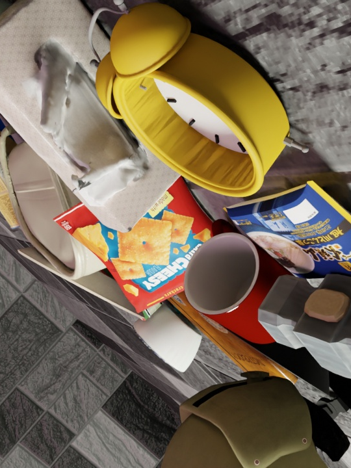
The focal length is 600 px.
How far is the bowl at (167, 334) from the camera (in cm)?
98.0
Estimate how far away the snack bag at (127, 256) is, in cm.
58.1
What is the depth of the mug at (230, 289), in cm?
52.5
